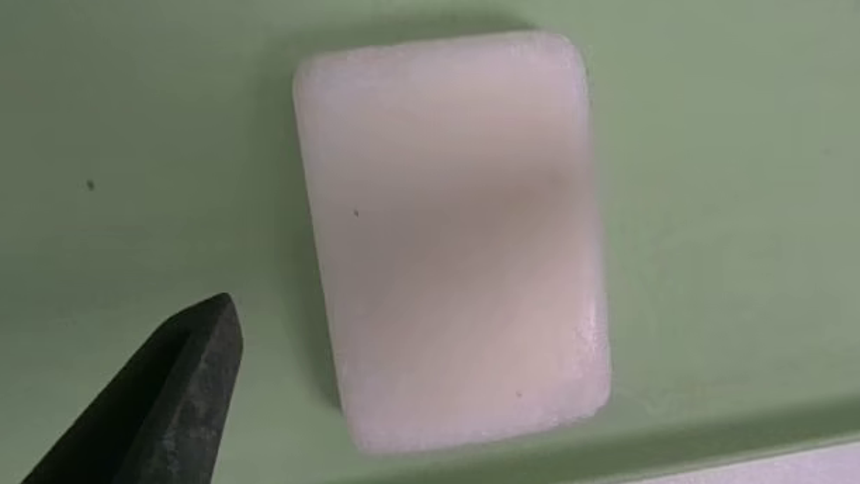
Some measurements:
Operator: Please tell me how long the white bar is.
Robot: 8.4 cm
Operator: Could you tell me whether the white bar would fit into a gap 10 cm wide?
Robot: Yes
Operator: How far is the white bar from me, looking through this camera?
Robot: 18.5 cm
